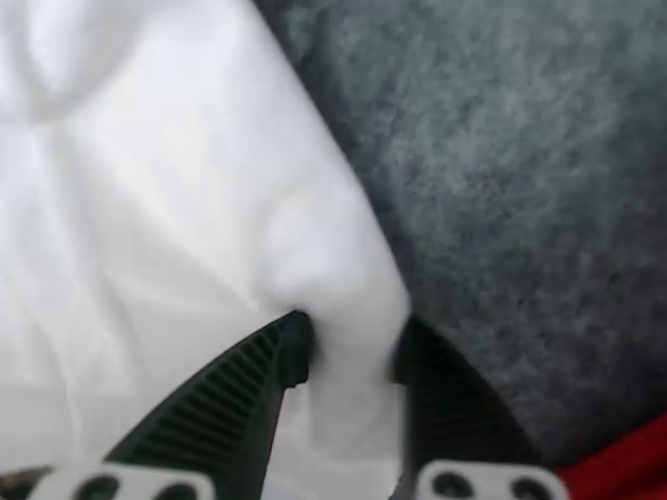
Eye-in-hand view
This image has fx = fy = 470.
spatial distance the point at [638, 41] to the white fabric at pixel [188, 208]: 10.0 centimetres
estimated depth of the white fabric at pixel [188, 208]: 10.7 centimetres
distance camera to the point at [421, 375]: 10.3 centimetres
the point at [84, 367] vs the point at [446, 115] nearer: The point at [446, 115]
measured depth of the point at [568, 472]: 13.9 centimetres
